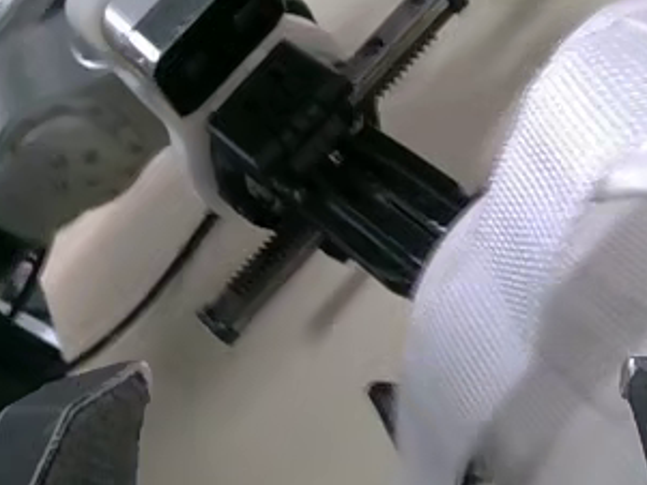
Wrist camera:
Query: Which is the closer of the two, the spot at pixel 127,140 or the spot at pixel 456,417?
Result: the spot at pixel 456,417
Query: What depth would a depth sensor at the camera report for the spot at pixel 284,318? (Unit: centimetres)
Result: 31.7 cm
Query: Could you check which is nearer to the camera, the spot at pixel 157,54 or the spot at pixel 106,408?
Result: the spot at pixel 106,408
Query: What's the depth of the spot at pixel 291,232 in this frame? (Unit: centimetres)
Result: 25.7 cm
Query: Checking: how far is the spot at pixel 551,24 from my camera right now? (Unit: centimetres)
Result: 31.2 cm
